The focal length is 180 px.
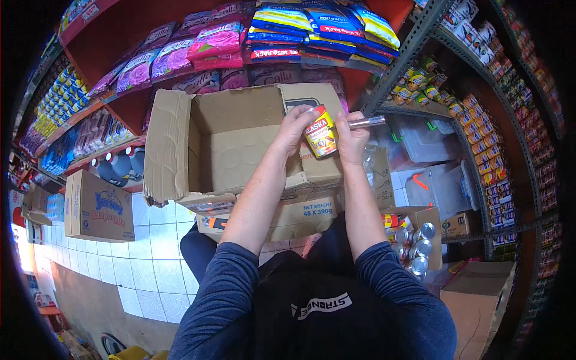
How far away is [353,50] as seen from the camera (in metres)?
0.332

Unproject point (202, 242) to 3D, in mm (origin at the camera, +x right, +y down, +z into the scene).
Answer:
(-247, 172, 455)

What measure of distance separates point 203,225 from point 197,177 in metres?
0.151

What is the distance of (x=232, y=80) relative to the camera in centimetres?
55.1

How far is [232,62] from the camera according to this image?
1.090ft

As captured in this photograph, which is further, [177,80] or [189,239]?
[177,80]

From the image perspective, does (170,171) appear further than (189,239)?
No

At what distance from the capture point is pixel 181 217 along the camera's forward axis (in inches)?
34.22

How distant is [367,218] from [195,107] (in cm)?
54.9

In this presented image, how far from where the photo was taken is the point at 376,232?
0.327 m

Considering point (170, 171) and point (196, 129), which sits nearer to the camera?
point (170, 171)

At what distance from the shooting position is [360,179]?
347 mm

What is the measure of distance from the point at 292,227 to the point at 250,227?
28.9 cm

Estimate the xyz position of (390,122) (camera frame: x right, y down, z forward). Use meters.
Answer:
(0.602, -0.353, 0.953)

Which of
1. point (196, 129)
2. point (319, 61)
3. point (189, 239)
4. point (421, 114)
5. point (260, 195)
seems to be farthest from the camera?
point (421, 114)

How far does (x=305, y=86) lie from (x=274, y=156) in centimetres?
27.6

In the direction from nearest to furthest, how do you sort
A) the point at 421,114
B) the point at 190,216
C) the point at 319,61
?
the point at 319,61, the point at 421,114, the point at 190,216

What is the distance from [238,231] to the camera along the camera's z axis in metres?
0.278

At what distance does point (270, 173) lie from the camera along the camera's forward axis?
336 millimetres

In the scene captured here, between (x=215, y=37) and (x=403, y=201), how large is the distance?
1304 mm

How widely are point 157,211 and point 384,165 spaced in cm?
130.6

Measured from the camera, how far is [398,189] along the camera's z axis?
109.8 cm

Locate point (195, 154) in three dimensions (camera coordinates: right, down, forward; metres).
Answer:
(-0.309, -0.087, 0.539)
